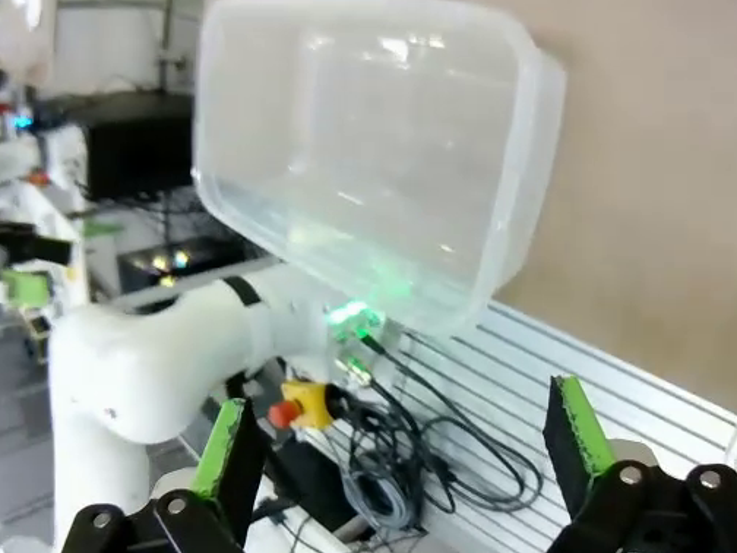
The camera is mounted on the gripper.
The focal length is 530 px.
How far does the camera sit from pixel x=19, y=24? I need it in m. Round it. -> 1.29 meters
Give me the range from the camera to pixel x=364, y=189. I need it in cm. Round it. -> 48 centimeters
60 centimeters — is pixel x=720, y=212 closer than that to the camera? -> Yes
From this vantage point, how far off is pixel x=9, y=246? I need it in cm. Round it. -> 38 centimeters
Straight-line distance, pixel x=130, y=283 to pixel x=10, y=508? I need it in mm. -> 2107 millimeters
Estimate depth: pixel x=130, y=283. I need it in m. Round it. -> 2.15 meters
